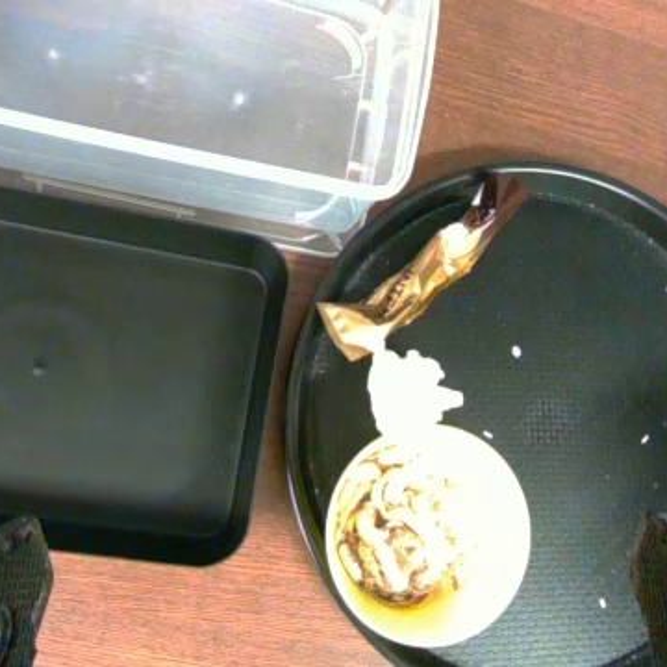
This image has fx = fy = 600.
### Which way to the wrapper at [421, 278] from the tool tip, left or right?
right

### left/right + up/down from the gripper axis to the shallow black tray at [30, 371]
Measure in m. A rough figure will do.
0.19 m left and 0.10 m down

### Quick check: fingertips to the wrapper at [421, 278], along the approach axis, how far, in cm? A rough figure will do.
roughly 29 cm

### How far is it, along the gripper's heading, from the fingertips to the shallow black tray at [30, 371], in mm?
roughly 235 mm

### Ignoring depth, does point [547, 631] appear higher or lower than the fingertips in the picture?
lower

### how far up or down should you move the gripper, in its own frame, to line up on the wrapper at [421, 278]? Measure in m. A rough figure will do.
0.07 m down

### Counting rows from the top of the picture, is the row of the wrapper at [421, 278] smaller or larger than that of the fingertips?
smaller

